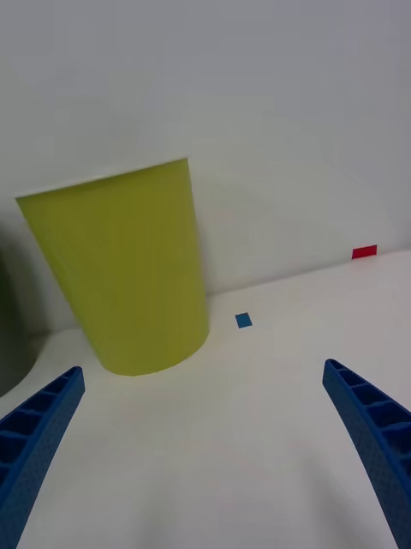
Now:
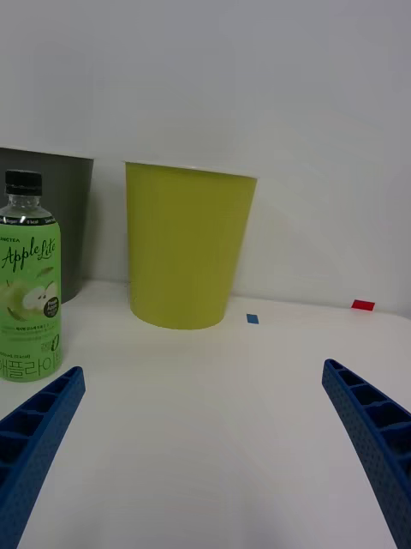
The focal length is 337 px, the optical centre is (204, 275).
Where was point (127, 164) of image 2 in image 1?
[18, 200]
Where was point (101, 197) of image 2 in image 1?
[22, 240]
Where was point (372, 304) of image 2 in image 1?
[374, 248]
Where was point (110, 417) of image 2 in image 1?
out of view
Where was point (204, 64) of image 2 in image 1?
[74, 34]
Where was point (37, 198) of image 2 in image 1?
out of view
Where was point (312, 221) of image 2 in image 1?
[275, 180]
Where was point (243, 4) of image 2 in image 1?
out of view
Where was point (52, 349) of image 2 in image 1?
out of view
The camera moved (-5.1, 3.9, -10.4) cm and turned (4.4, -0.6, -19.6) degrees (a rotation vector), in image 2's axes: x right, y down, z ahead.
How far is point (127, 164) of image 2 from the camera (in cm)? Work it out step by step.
In image 1: (18, 200)
Lens distortion: small
Without the rotation = (18, 200) rotated by (-4.4, 0.6, 19.6) degrees = (57, 171)
Parallax in x = 57 − 127 = -70 px
Pixels from centre = 57 − 204 = -147 px
Depth = (focal length × move right − pixels from centre × move ahead) ÷ parallax = (337 × (-5.1) − (-147) × (-10.4)) ÷ (-70) = (-1718.7 − 1528.8) ÷ (-70) = -3247.5 ÷ (-70) = 46.4 cm
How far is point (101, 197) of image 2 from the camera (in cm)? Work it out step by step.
In image 1: (22, 240)
Lens distortion: small
Without the rotation = (22, 240) rotated by (-4.4, 0.6, 19.6) degrees = (46, 208)
Parallax in x = 46 − 101 = -55 px
Pixels from centre = 46 − 204 = -158 px
Depth = (focal length × move right − pixels from centre × move ahead) ÷ parallax = (337 × (-5.1) − (-158) × (-10.4)) ÷ (-55) = (-1718.7 − 1643.2) ÷ (-55) = -3361.9 ÷ (-55) = 61.1 cm
